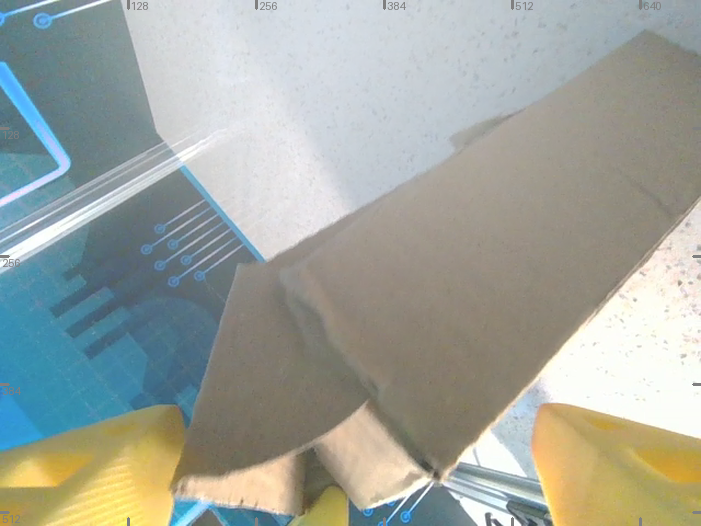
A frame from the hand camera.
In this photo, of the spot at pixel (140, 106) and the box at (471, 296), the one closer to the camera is the box at (471, 296).
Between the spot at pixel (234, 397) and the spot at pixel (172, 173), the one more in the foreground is the spot at pixel (234, 397).
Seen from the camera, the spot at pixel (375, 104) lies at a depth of 27.6cm.
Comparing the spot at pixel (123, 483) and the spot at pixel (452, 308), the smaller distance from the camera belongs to the spot at pixel (123, 483).
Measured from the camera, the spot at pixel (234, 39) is 35.3cm away.
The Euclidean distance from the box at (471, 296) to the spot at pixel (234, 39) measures 34.6cm.
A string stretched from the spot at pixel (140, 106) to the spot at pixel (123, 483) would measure 70.1cm.
